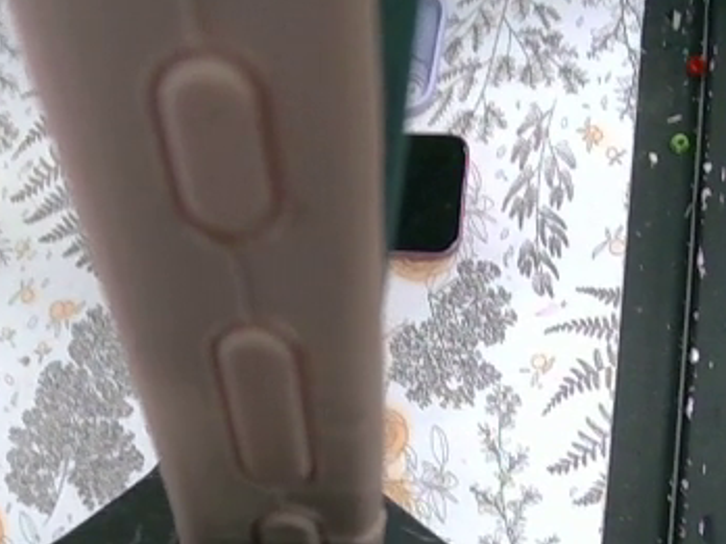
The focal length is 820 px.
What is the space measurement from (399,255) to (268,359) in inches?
15.92

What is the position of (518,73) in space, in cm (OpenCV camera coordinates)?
(8.6, -11.1, 47.8)

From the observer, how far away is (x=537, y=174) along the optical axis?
462 mm

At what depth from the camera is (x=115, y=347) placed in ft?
1.561

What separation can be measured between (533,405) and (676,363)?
0.074 meters

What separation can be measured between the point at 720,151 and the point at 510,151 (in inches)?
4.18

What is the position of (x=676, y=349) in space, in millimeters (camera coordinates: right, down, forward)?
(158, 40, 429)

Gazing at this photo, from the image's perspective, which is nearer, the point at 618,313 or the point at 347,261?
the point at 347,261

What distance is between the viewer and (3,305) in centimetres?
49.4

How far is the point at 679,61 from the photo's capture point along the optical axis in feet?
1.555

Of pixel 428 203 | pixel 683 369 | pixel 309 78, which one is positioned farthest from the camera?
pixel 428 203

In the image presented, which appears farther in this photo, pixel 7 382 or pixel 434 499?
pixel 7 382

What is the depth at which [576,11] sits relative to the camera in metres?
0.482

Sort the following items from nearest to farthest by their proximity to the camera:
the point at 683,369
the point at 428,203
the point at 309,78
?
1. the point at 309,78
2. the point at 683,369
3. the point at 428,203

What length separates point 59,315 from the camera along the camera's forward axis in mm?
486

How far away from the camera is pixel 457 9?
0.494 m

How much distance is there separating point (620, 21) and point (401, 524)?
439mm

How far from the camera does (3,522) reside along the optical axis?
45.8 centimetres

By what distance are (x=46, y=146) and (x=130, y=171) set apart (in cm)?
51.8

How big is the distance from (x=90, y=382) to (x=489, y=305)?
236 mm

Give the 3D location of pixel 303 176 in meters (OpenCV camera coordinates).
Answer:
(-0.003, -0.005, 0.045)

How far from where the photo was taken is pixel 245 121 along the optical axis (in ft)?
0.139

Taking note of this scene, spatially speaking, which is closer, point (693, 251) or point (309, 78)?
point (309, 78)
